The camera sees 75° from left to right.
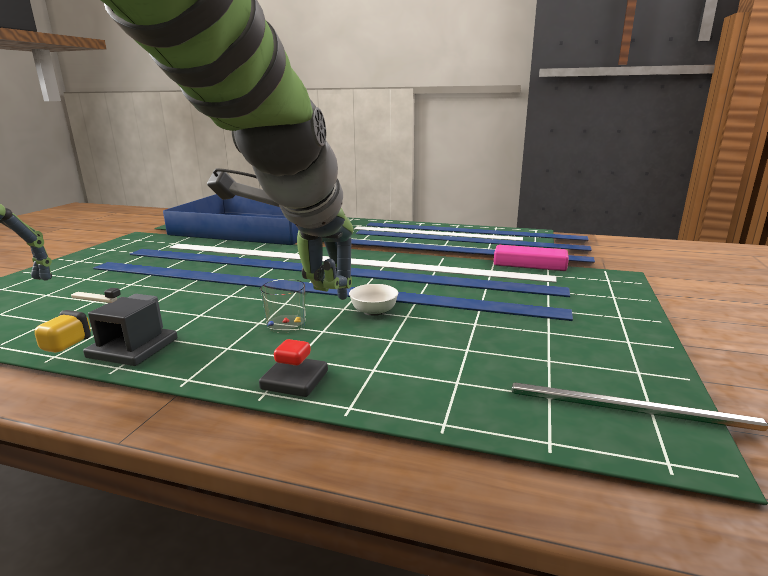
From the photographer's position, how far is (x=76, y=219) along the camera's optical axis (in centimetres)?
206.4

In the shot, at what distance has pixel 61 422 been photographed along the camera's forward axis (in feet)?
2.537

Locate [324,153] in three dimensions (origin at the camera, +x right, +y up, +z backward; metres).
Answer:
(-0.053, 0.121, -0.445)

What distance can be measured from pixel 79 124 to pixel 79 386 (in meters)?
3.869

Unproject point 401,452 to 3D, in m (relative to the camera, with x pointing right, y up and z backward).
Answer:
(0.025, -0.232, -0.700)

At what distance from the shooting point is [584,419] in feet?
2.456

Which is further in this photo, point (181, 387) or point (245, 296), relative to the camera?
point (245, 296)

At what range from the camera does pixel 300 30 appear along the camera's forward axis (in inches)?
127.46

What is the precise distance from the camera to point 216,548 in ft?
4.698

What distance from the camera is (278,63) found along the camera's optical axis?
34.8cm

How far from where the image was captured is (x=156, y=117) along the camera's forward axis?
12.128ft

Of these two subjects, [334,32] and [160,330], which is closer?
[160,330]

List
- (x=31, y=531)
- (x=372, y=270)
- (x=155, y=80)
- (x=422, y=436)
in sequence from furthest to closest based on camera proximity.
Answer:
1. (x=155, y=80)
2. (x=31, y=531)
3. (x=372, y=270)
4. (x=422, y=436)

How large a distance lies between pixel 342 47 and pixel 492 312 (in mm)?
2679

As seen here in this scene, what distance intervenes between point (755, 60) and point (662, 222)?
904mm

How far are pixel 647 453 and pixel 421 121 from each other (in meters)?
2.858

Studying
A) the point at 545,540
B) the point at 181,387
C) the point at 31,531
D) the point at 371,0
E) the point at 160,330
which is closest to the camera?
the point at 545,540

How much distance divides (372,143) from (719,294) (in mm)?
2452

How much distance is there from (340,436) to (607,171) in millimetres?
2698

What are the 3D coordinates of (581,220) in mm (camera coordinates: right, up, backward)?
(1203, 411, -3019)

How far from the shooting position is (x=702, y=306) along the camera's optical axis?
1.164m

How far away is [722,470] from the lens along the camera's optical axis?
64.5 cm

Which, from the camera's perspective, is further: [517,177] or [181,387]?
[517,177]
